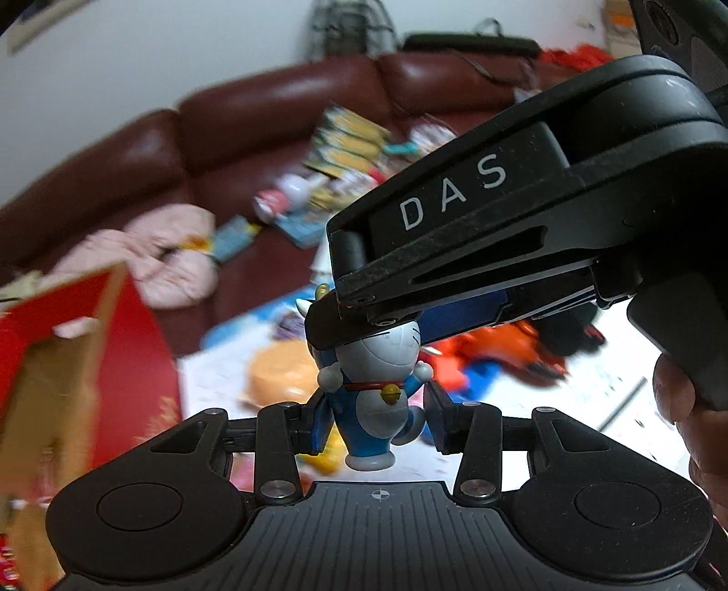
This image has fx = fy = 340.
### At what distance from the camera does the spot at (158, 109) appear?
Looks like 81.3cm.

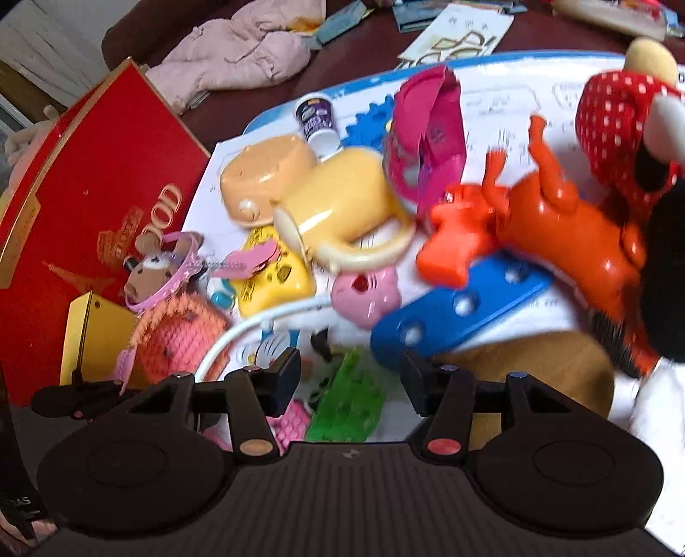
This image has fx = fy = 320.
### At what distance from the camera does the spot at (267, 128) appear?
Looks like 39.3cm.

